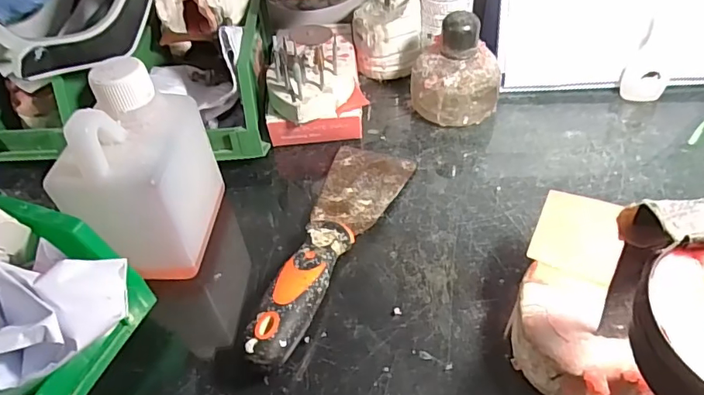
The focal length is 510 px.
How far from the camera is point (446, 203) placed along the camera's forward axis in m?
0.385

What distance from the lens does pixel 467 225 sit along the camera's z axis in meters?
0.369

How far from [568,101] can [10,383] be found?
45.5 centimetres

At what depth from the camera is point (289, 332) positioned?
292 mm

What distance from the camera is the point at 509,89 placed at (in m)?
0.466

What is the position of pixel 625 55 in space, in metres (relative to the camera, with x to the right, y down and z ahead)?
(0.236, -0.123, 0.442)

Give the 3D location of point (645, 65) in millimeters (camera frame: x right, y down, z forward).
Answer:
(248, -112, 432)

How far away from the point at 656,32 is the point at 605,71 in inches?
1.89

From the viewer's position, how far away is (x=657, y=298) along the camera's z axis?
166 millimetres

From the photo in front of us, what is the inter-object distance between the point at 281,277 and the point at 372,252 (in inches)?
2.85

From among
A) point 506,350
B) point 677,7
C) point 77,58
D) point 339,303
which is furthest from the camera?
point 677,7

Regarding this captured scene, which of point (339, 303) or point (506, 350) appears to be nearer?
point (506, 350)

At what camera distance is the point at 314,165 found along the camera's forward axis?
0.433 meters

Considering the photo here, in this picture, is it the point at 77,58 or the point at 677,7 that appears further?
the point at 677,7

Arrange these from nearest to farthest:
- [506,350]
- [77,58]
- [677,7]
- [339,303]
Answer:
1. [506,350]
2. [339,303]
3. [77,58]
4. [677,7]

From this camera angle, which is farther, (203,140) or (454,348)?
(203,140)

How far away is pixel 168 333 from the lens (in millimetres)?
337

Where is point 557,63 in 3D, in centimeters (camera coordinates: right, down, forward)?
(18.3, -12.0, 45.5)

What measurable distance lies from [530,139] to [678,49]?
0.486 feet

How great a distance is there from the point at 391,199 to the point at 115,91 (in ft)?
0.648

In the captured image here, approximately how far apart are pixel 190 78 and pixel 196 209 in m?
0.141

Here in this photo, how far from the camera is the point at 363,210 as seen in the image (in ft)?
1.226

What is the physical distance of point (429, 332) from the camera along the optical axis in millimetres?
312
